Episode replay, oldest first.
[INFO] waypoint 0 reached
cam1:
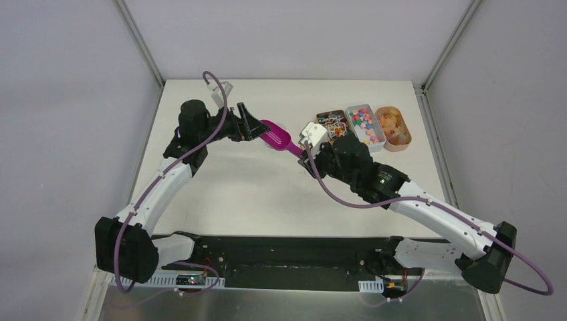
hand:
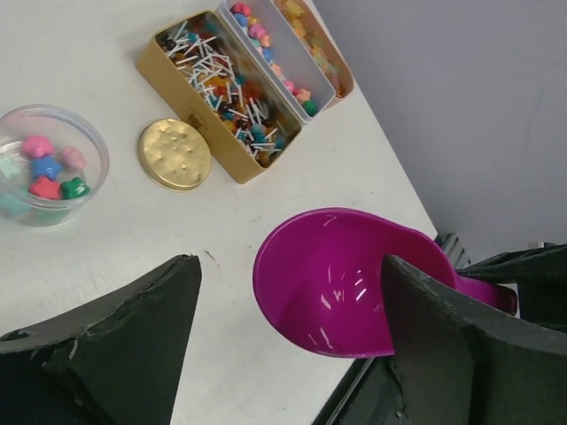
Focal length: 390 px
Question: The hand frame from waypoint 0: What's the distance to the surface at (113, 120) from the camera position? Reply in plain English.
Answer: In camera coordinates, the surface at (113, 120) has a depth of 0.401 m.

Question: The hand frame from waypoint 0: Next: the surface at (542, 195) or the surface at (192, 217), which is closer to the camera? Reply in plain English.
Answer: Between the surface at (542, 195) and the surface at (192, 217), the lens is nearest to the surface at (192, 217).

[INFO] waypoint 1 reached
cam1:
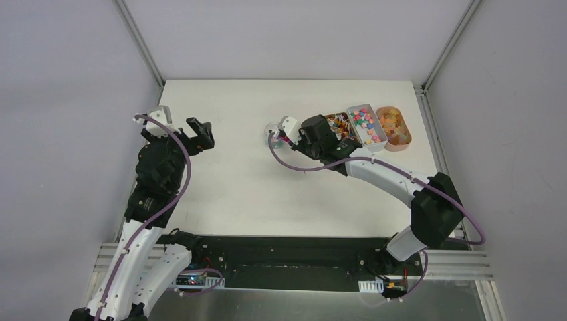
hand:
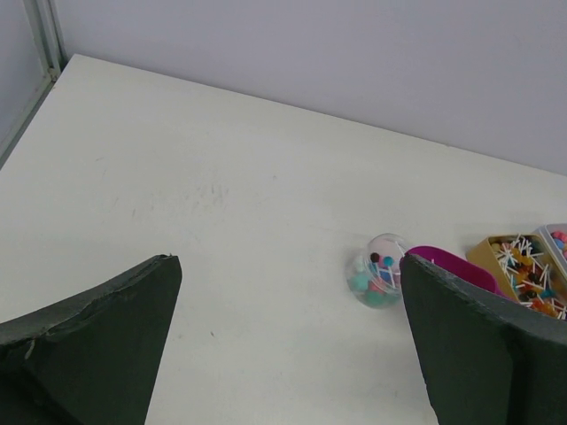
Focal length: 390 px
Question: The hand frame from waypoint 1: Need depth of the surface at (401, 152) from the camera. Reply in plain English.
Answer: From the lens, the surface at (401, 152) is about 0.710 m away.

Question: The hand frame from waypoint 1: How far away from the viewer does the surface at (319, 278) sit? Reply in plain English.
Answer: The depth at the surface at (319, 278) is 0.513 m.

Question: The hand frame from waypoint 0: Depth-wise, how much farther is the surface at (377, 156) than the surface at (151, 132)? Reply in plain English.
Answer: The difference in camera distance, the surface at (377, 156) minus the surface at (151, 132), is 0.321 m.

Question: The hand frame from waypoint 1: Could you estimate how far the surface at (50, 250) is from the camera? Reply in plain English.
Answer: Relative to the camera, the surface at (50, 250) sits at a depth of 0.447 m.

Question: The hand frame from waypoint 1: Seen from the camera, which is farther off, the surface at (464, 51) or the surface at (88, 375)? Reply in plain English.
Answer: Between the surface at (464, 51) and the surface at (88, 375), the greater distance from the camera belongs to the surface at (464, 51).

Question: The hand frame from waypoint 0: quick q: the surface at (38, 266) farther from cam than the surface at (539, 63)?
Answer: Nope.

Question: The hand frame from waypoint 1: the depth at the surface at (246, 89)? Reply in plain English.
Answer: The surface at (246, 89) has a depth from the camera of 0.686 m.

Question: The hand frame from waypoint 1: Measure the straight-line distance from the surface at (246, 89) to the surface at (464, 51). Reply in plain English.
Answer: The surface at (246, 89) and the surface at (464, 51) sit about 0.363 m from each other.

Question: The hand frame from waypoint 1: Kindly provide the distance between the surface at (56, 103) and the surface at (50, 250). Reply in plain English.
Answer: Going straight from the surface at (56, 103) to the surface at (50, 250) covers 0.249 m.

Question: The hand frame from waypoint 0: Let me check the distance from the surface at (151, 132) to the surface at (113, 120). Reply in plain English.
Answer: Taking depth into account, the surface at (151, 132) and the surface at (113, 120) are 0.038 m apart.

